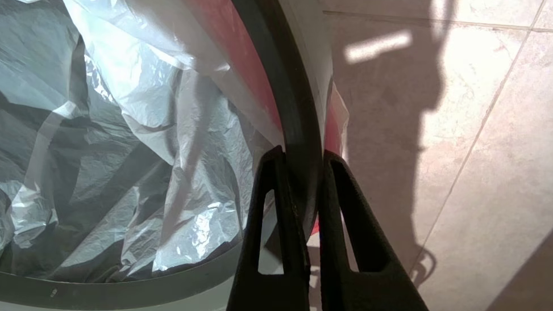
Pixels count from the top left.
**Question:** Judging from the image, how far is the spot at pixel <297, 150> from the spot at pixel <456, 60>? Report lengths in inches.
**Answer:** About 14.3 inches, straight-line.

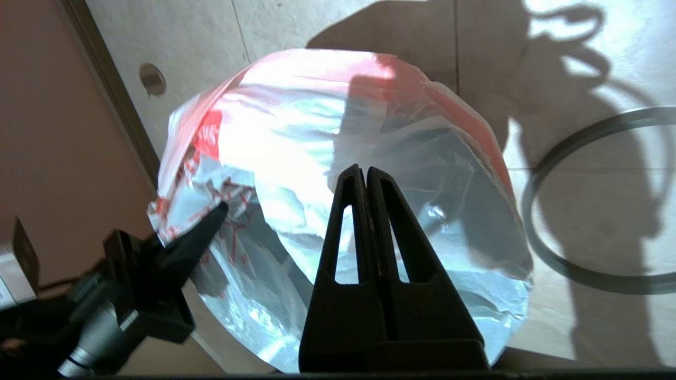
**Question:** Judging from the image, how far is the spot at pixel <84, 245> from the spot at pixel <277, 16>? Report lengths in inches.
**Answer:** About 20.5 inches, straight-line.

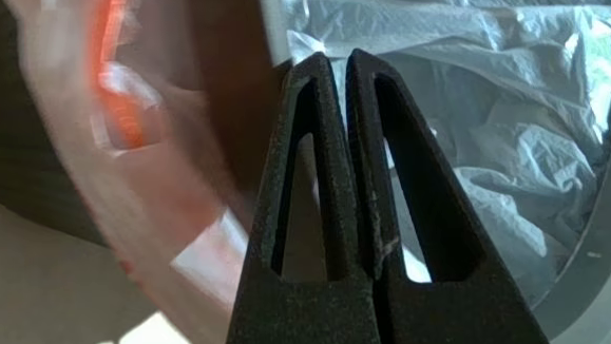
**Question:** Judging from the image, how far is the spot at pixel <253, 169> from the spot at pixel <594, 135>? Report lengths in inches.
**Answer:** About 8.1 inches, straight-line.

